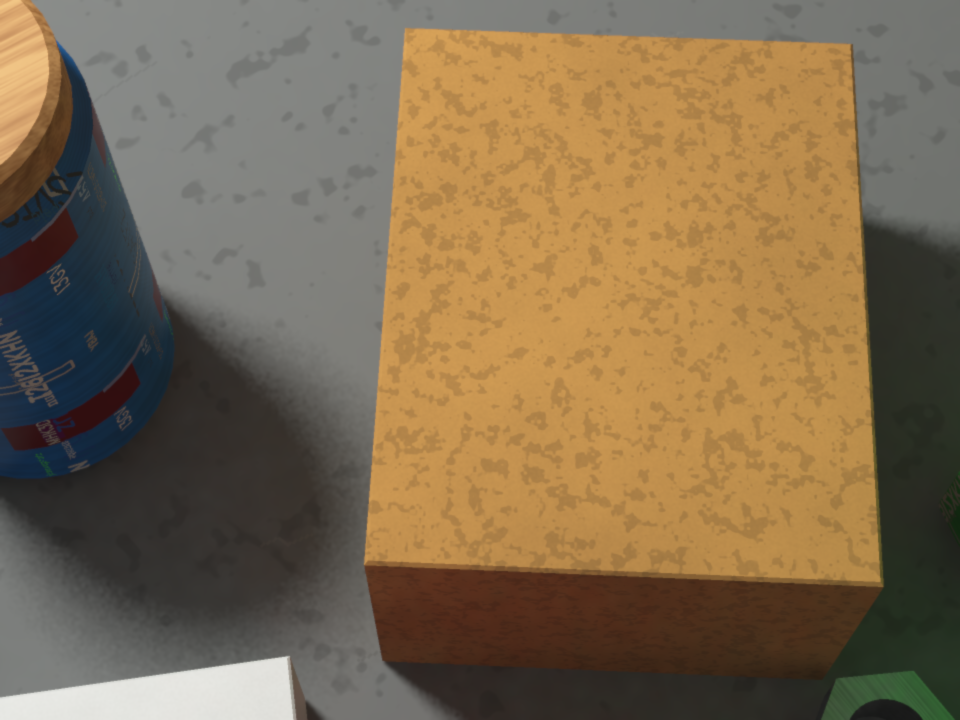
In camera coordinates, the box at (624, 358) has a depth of 39 centimetres.
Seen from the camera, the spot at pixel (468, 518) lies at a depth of 37 centimetres.
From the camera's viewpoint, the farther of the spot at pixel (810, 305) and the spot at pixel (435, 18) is the spot at pixel (435, 18).
